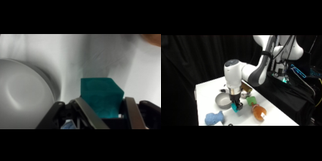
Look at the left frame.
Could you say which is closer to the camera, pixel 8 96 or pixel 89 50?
pixel 89 50

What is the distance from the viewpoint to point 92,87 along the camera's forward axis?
0.131m

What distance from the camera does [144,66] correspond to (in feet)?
0.705

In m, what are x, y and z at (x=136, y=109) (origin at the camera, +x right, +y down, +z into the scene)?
(0.055, 0.029, 0.090)

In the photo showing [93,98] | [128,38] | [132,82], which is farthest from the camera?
[132,82]

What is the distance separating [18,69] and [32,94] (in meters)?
0.070

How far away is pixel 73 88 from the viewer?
22.9cm

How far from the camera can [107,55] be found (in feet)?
0.677

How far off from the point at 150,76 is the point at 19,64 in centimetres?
29.9

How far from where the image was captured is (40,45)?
0.650ft

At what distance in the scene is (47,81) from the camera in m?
0.175

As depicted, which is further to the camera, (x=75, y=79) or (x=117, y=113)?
(x=75, y=79)

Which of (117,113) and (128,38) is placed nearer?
(117,113)

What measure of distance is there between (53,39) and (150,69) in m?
0.229

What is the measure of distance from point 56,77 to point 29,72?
62mm

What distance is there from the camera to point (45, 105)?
0.769 ft

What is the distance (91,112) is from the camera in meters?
0.086

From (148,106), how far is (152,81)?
0.536 ft

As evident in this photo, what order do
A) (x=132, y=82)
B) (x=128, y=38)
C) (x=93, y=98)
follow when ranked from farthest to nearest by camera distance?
(x=132, y=82)
(x=128, y=38)
(x=93, y=98)

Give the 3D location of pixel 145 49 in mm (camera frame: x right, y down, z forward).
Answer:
(142, -68, 204)

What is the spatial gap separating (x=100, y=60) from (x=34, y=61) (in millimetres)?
151

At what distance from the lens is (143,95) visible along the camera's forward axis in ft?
0.777

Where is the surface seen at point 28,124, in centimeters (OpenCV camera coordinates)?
(-13.1, 11.2, 22.4)
